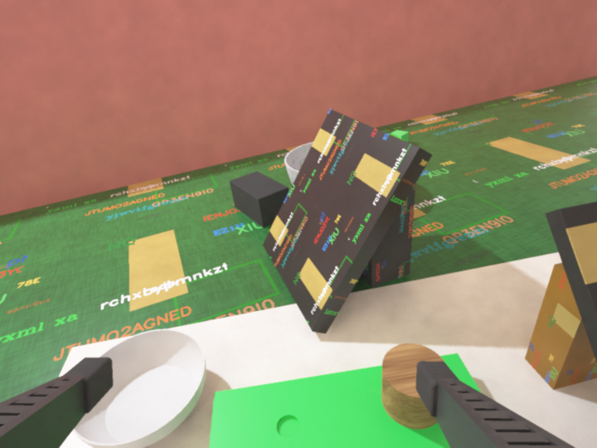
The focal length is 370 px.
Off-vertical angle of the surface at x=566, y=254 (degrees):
0
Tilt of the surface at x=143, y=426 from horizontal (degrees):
0
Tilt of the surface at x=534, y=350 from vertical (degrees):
0
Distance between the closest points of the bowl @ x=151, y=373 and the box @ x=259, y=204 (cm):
24
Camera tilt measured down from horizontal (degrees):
30
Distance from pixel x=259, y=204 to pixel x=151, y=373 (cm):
27
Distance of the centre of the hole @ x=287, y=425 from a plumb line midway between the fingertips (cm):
7
